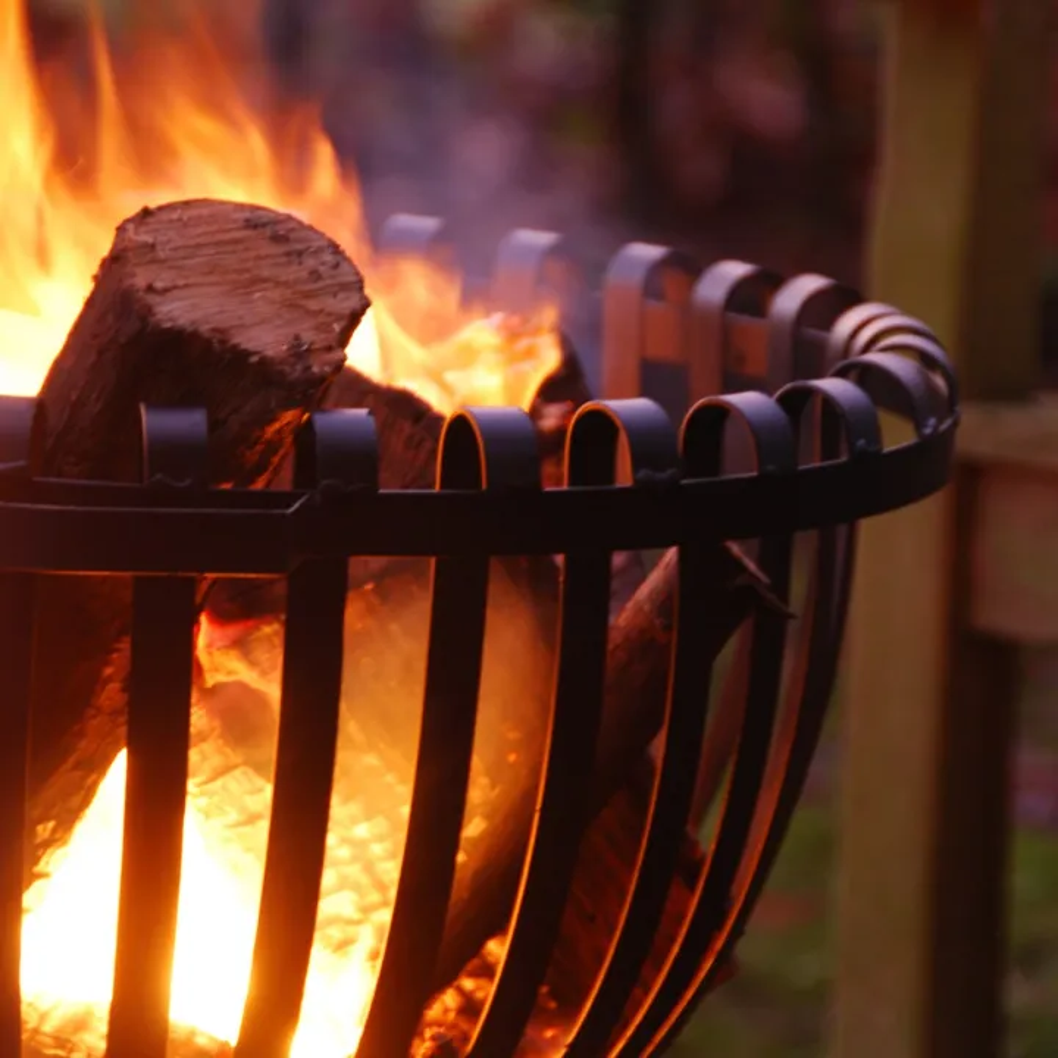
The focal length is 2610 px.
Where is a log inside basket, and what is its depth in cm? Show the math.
Position in the image: (171, 347)
Endpoints: (30, 853), (253, 206)
Span in pixels = sqrt((253 - 30)^2 + (853 - 206)^2) = 684 px
Physical span ≈ 26.0 cm
Distance from the camera = focal length * physical span / span in pixels = 2610 * 26.0 / 684 = 99.2 cm
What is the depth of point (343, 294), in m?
1.007
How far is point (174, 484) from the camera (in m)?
0.910
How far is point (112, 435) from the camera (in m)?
0.987
